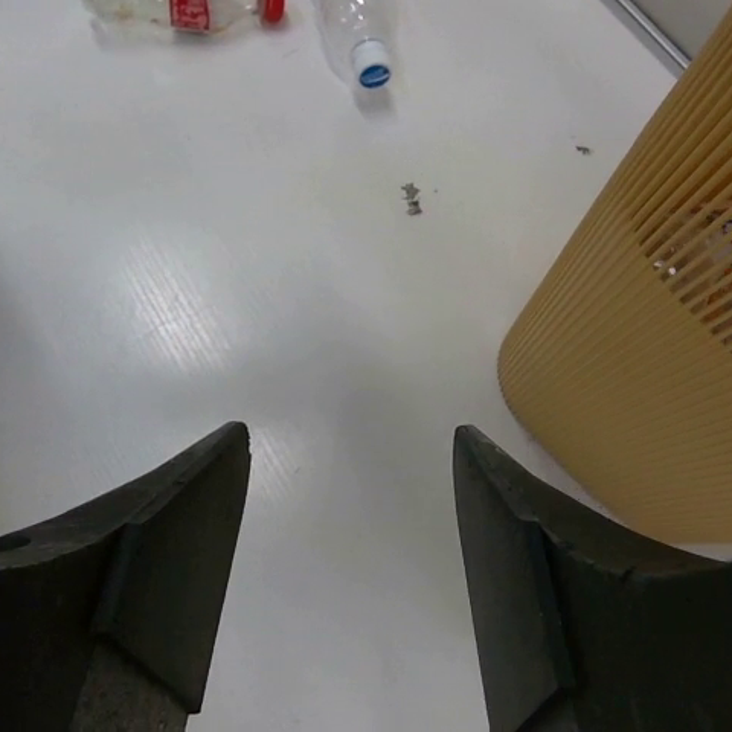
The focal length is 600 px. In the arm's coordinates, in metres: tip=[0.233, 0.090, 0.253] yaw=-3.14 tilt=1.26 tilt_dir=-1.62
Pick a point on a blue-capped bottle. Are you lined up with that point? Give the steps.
Blue-capped bottle: pixel (366, 46)
Spot straight below the gripper: (301, 536)
Gap right in the image ≈ 0.031 m
Gap up in the image ≈ 0.366 m
Image right, in the arm's axes = (cos(yaw), sin(yaw)) = (cos(-3.14), sin(-3.14)) = (-1.000, -0.002)
Image up, in the arm's axes = (-sin(yaw), cos(yaw)) = (0.002, -1.000)
Move = gap right × image right + gap up × image up = 0.031 × (-1.000, -0.002) + 0.366 × (0.002, -1.000) = (-0.030, -0.366) m
Goal = tip + move = (0.233, 0.090) + (-0.030, -0.366) = (0.203, -0.276) m
Distance to move = √((-0.030)² + (-0.366)²) = 0.367 m
Lined up (within 0.02 m)? 0.367 ≥ 0.02, so no
